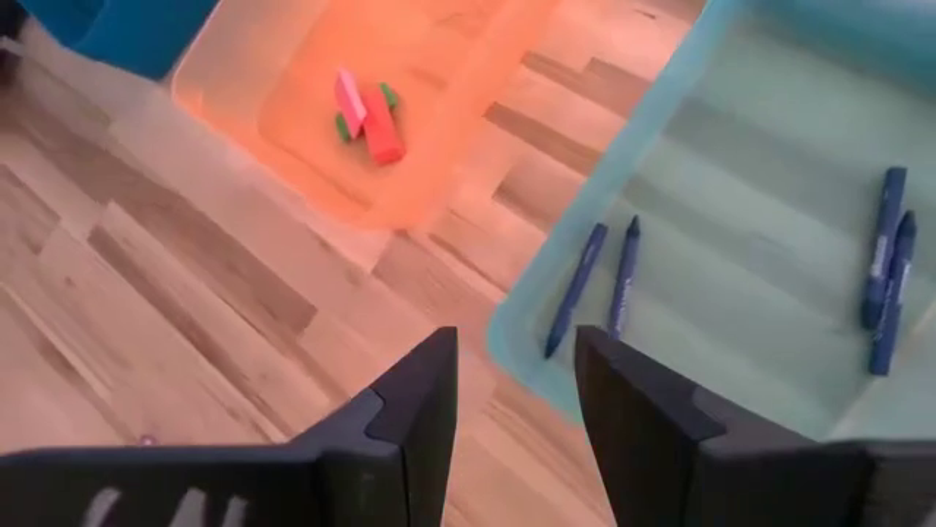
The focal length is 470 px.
10 inches forward along the gripper axis — would that still leave it short of the blue crayon at (595, 240)? Return JSON. Answer: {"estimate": false}
I want to touch the orange bin at (440, 49). How should I move, in my own frame? [inches] A rough figure will do. Return JSON. Count left and down and forward as positive. Answer: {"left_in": 1, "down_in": -3, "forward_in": 11}
Tell me if the tool tip is pointed at the blue crayon at (595, 240) with no more than 1 inch of miss. Return JSON. Answer: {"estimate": false}
